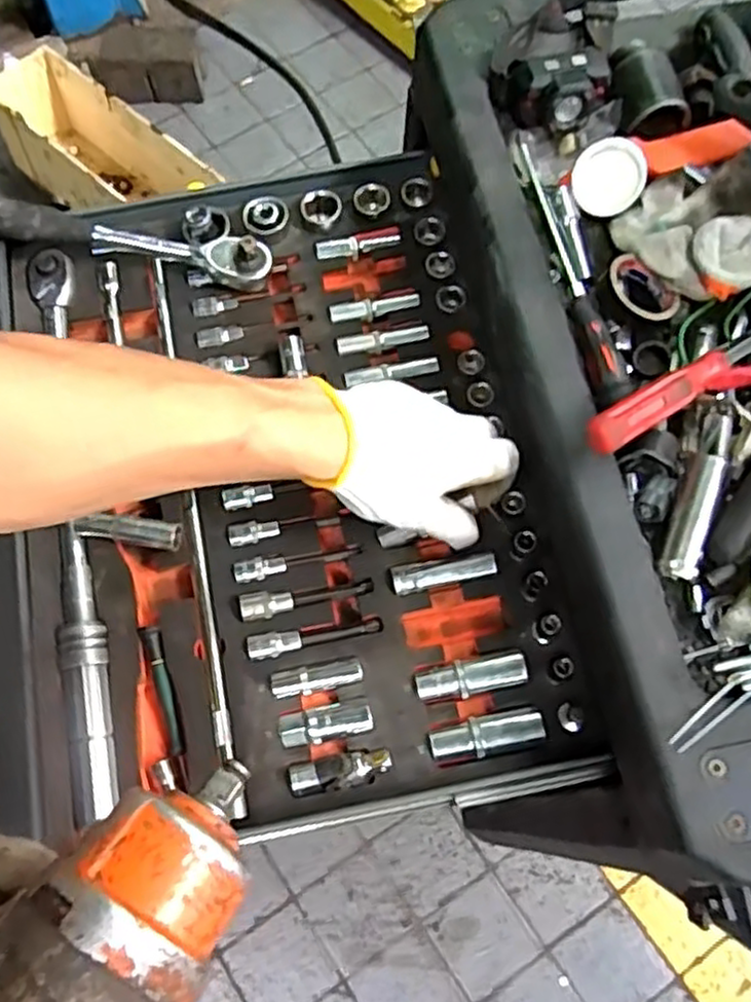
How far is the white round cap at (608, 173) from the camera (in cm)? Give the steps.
Edges: (609, 136), (609, 219)
True size ≈ 6.0 cm
Size in the image = 219 − 136 = 83 px
Focal length ≈ 740 px
Distance from the camera = focal length × true size / size in the image = 740 × 6.0 / 83 = 53.5 cm
